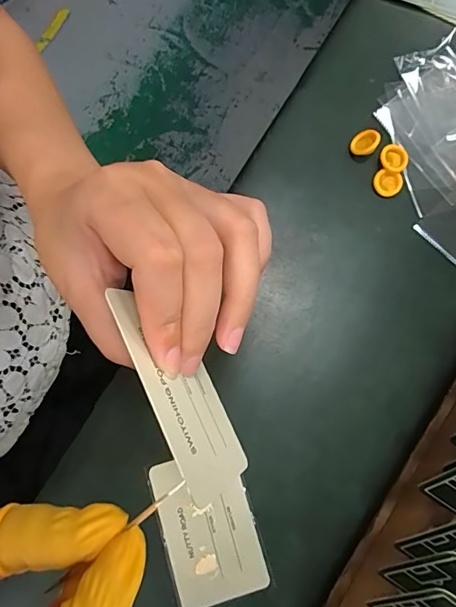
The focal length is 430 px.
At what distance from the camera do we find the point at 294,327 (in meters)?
0.289

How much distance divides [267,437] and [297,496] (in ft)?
0.129

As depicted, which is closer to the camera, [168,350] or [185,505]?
[168,350]

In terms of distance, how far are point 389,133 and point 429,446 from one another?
0.218 m

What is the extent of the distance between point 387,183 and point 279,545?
249 millimetres

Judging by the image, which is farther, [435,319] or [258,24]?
[258,24]

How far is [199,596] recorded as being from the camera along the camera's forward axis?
25.4 cm

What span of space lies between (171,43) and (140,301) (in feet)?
4.287

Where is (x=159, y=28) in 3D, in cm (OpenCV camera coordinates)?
(-19.4, -78.5, 122.3)

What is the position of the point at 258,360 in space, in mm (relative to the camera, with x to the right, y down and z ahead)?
(20, 38, 283)

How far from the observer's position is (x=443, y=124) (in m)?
0.313

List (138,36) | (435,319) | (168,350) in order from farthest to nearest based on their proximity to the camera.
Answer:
(138,36) > (435,319) > (168,350)

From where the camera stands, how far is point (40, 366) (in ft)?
1.237

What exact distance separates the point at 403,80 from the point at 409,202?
0.316 feet

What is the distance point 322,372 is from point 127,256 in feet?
0.582

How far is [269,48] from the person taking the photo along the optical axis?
4.004 feet

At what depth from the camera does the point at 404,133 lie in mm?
316

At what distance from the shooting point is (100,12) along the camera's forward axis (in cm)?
125.8

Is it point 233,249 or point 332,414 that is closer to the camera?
point 233,249

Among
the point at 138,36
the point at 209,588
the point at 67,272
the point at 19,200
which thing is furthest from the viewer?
the point at 138,36

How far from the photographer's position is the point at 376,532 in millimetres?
242

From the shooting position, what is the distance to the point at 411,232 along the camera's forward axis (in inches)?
11.89

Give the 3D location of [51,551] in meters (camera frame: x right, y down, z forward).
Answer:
(-0.055, 0.077, 0.133)
